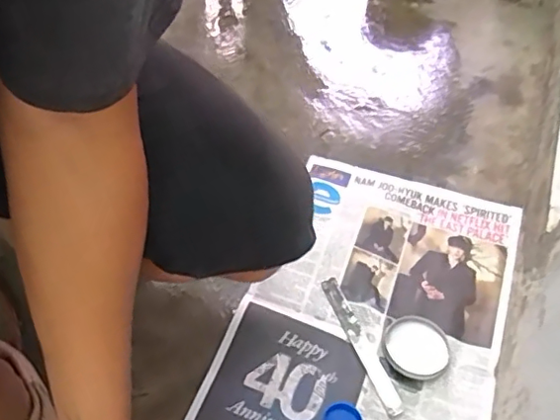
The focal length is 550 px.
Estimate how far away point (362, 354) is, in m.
0.676
